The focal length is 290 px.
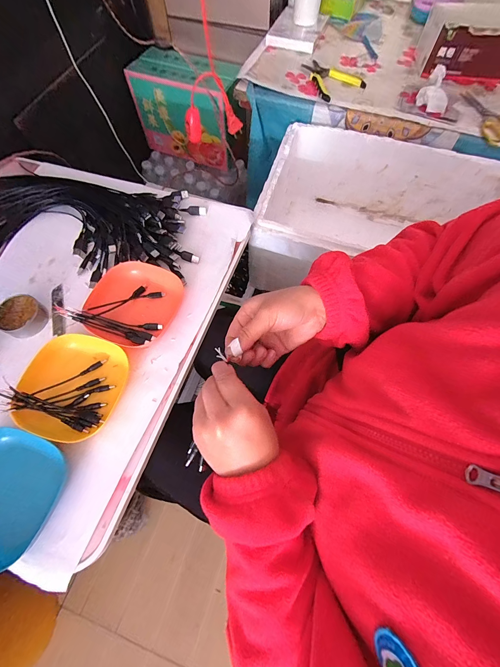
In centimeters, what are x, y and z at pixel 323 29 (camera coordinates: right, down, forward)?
(19.9, -82.9, 78.4)

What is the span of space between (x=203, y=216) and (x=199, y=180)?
0.575 metres

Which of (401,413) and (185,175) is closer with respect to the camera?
(401,413)

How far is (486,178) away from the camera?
2.068ft

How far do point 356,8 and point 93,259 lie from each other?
1.020 meters

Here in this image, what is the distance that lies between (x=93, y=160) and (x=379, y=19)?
90.8cm

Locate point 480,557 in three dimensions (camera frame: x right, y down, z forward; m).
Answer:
(0.113, 0.110, 0.141)

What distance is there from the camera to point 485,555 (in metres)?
0.140

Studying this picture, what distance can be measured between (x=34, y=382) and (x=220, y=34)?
1.008 meters

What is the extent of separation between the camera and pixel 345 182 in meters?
0.762

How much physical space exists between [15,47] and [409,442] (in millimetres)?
998

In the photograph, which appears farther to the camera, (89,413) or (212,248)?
(212,248)

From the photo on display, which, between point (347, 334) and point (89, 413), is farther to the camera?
point (89, 413)

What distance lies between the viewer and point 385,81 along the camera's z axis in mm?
691

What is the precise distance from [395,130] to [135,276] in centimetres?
64.9

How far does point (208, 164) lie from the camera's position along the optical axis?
3.313 ft

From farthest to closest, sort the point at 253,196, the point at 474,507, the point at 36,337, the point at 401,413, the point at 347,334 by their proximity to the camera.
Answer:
the point at 253,196
the point at 36,337
the point at 347,334
the point at 401,413
the point at 474,507

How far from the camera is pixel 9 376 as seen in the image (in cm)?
42.4

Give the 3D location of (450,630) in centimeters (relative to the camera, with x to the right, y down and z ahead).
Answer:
(9.9, 14.6, 14.2)

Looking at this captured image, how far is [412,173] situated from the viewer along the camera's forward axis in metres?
0.684

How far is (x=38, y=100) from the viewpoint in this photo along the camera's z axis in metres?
0.677

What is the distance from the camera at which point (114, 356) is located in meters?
0.429

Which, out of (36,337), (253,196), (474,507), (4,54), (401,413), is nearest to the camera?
(474,507)
